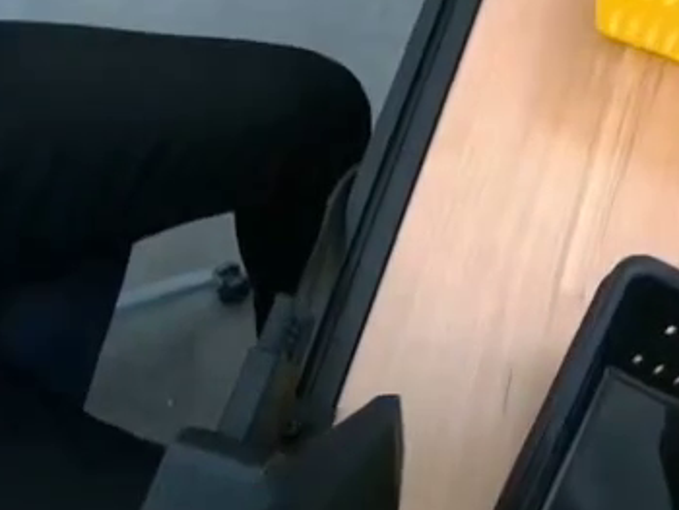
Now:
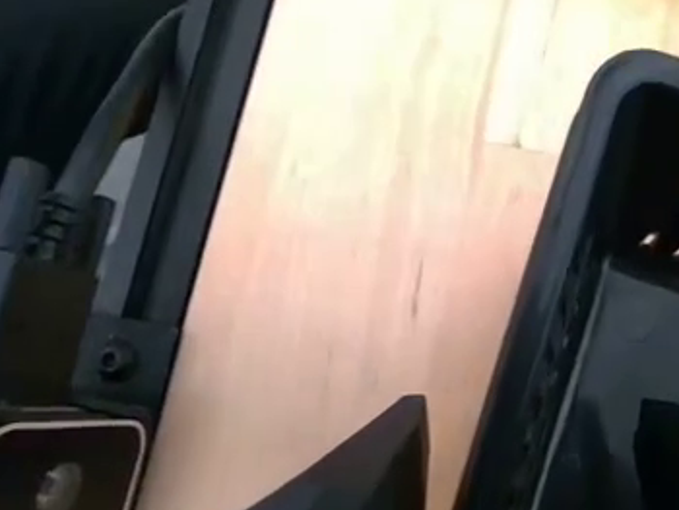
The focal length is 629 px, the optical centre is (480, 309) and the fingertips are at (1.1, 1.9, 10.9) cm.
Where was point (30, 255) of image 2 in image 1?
[278, 355]
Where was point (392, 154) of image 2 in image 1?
[495, 296]
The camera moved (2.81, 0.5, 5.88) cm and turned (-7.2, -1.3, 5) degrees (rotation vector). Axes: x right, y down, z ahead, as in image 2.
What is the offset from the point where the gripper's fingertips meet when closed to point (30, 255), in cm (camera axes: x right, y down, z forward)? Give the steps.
In image 1: (278, 355)
Lens distortion: small
Corrected for the turn = (278, 355) rotated by (7.2, 1.3, -5) degrees = (295, 293)
Shift in x = 295 − 30 = 265 px
Pixels from centre = 295 − 480 = -185 px
Depth = (focal length × move right − pixels from centre × move ahead) ÷ shift = (629 × 2.81 − (-185) × 5.88) ÷ 265 = (1767.49 − (-1087.8)) ÷ 265 = 2855.29 ÷ 265 = 10.8 cm
Right of the camera = (x − centre x) × depth ÷ focal length = (30 − 480) × 10.8 ÷ 629 = -7.7 cm
Down from the camera = (y − centre y) × depth ÷ focal length = (255 − 309) × 10.8 ÷ 629 = -0.9 cm
Offset = (right, down, depth) − fingertips = (-7.7, -0.9, 10.8) − (1.1, 1.9, 10.9) = (-8.8, -2.8, -0.1) cm
If I closed now, would that point be between the fingertips? no
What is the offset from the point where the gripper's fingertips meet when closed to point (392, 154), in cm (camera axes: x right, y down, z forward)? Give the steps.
In image 1: (495, 296)
Lens distortion: small
Corrected for the turn = (495, 296) rotated by (7.2, 1.3, -5) degrees = (505, 214)
Shift in x = 505 − 392 = 113 px
Pixels from centre = 505 − 480 = 25 px
Depth = (focal length × move right − pixels from centre × move ahead) ÷ shift = (629 × 2.81 − 25 × 5.88) ÷ 113 = (1767.49 − 147) ÷ 113 = 1620.49 ÷ 113 = 14.3 cm
Right of the camera = (x − centre x) × depth ÷ focal length = (392 − 480) × 14.3 ÷ 629 = -2.0 cm
Down from the camera = (y − centre y) × depth ÷ focal length = (154 − 309) × 14.3 ÷ 629 = -3.5 cm
Offset = (right, down, depth) − fingertips = (-2.0, -3.5, 14.3) − (1.1, 1.9, 10.9) = (-3.1, -5.4, 3.4) cm
If I closed now, would that point be between the fingertips? no
